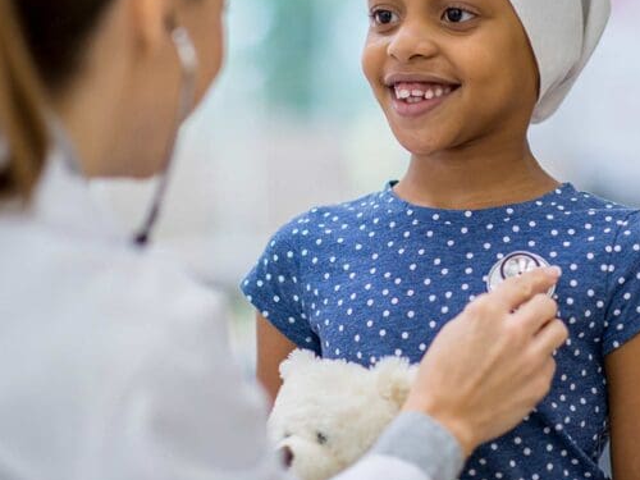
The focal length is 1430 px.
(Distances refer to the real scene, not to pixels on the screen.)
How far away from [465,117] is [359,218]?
156 millimetres

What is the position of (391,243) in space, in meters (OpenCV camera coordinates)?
(0.07, 0.00, 1.34)

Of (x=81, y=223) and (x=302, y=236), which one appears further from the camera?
(x=302, y=236)

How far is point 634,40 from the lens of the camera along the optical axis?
5057 millimetres

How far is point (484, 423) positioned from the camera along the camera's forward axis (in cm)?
111

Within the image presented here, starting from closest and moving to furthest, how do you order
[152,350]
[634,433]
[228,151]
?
[152,350]
[634,433]
[228,151]

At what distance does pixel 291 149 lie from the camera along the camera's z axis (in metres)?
4.92

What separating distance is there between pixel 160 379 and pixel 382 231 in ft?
1.55

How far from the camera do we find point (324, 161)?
195 inches

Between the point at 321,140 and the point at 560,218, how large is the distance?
368 cm

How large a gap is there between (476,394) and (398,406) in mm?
76

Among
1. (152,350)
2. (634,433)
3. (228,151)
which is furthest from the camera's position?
(228,151)

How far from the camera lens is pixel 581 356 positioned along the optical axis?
124 centimetres

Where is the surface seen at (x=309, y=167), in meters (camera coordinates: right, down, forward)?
(-0.04, -0.25, 4.94)

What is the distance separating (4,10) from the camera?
0.93 m

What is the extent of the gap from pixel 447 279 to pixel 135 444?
0.46 meters

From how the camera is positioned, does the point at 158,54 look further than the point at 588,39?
No

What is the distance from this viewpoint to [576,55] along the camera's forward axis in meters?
1.35

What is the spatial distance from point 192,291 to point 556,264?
41cm

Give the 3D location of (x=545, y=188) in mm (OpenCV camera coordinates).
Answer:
(216, -49, 1358)

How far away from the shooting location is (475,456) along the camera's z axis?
4.08ft

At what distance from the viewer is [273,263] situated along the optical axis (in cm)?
141

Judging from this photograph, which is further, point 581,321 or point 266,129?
point 266,129
